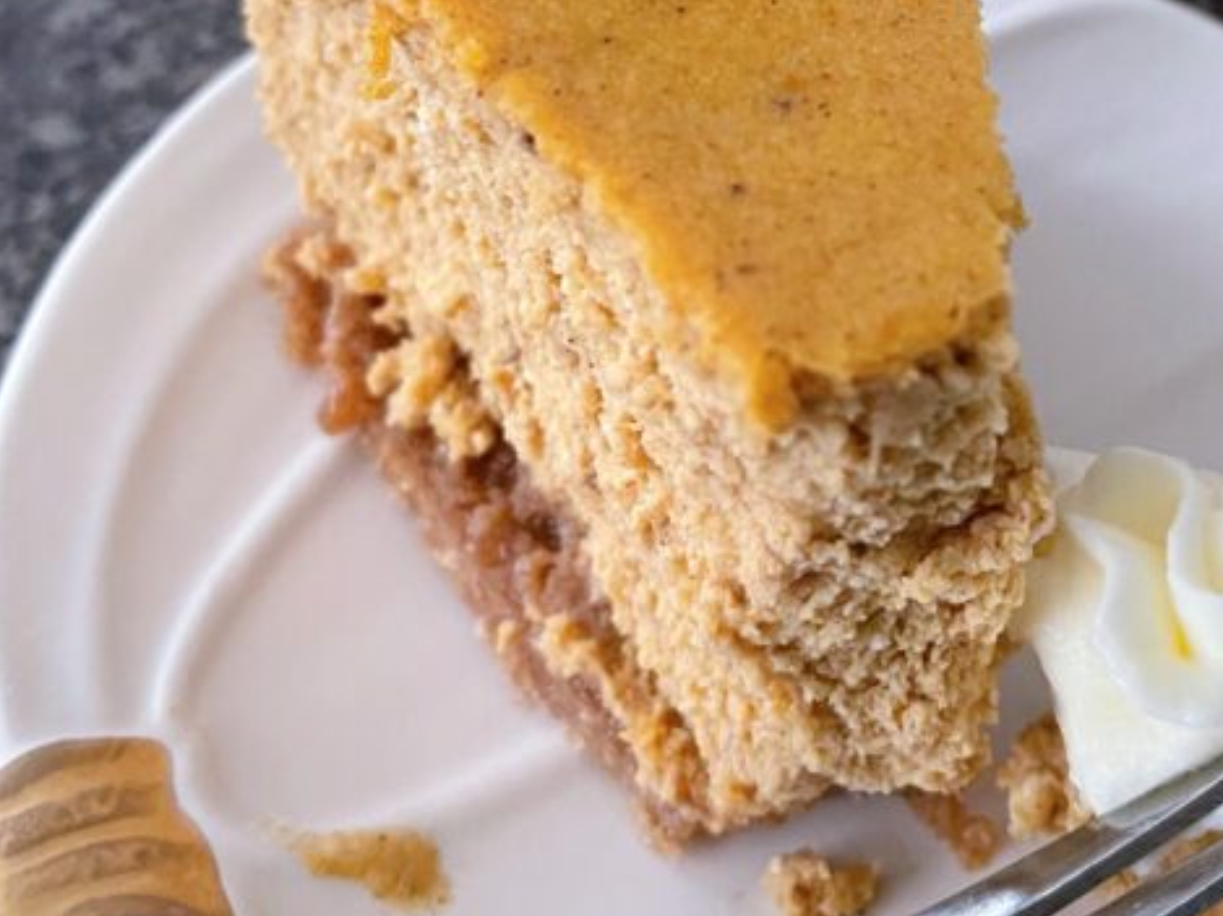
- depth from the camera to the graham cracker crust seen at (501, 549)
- about 29 cm
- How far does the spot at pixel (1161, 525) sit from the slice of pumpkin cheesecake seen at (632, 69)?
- about 5 cm
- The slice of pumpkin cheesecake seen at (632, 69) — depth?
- about 26 cm
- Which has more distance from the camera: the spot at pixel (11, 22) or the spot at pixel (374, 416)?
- the spot at pixel (11, 22)
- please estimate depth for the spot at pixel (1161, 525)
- about 28 cm
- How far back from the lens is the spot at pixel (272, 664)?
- about 29 cm
